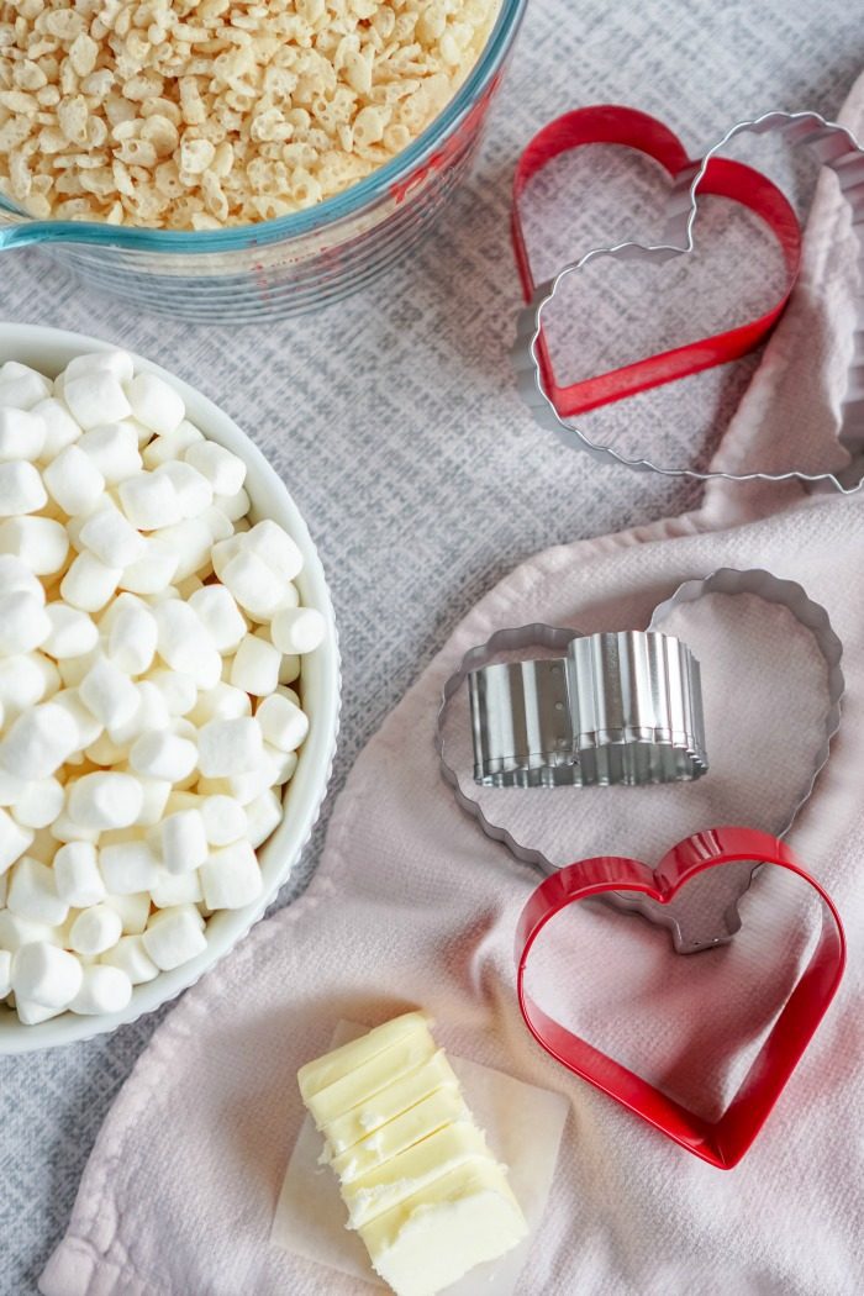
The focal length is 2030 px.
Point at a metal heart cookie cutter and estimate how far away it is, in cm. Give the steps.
Pixel: (618, 727)
Endpoints: (436, 735), (839, 716)
Size in pixels = sqrt((839 - 436)**2 + (735 - 716)**2) = 403 px
True size ~ 9.1 cm
Distance from the camera = focal length * true size / size in pixels = 2030 * 9.1 / 403 = 45.8 cm
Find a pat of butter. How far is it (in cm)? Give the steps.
Pixel: (412, 1170)
Endpoints: (348, 1208), (479, 1132)
Size in pixels = sqrt((479 - 348)**2 + (1208 - 1132)**2) = 151 px
True size ~ 3.2 cm
Distance from the camera = focal length * true size / size in pixels = 2030 * 3.2 / 151 = 43.0 cm
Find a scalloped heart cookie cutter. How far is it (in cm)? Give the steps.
Pixel: (735, 879)
Endpoints: (528, 863), (820, 606)
Size in pixels = sqrt((820 - 528)**2 + (863 - 606)**2) = 389 px
True size ~ 9.0 cm
Distance from the camera = focal length * true size / size in pixels = 2030 * 9.0 / 389 = 47.0 cm
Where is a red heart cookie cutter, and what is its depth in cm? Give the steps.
Pixel: (775, 1044)
Endpoints: (622, 858), (757, 1133)
Size in pixels = sqrt((757 - 622)**2 + (1133 - 858)**2) = 306 px
True size ~ 6.8 cm
Distance from the camera = focal length * true size / size in pixels = 2030 * 6.8 / 306 = 45.1 cm
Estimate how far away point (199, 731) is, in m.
0.40
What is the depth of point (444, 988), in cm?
46.9
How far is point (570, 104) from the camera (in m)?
0.49
